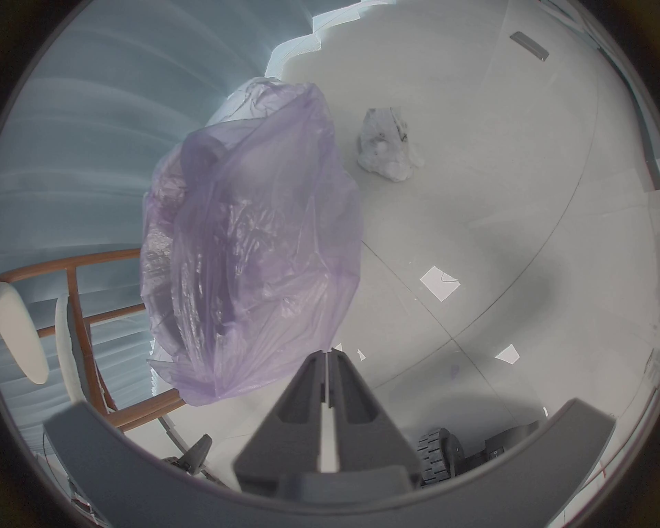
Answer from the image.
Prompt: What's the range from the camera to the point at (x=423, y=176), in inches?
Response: 10.0 inches

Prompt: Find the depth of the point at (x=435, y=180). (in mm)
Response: 249 millimetres

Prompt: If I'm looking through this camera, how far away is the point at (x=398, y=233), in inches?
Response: 11.1 inches

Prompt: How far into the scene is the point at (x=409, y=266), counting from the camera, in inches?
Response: 11.0 inches

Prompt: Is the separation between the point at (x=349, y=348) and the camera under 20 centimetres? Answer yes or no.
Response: no

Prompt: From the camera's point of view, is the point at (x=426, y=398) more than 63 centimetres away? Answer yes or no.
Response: no

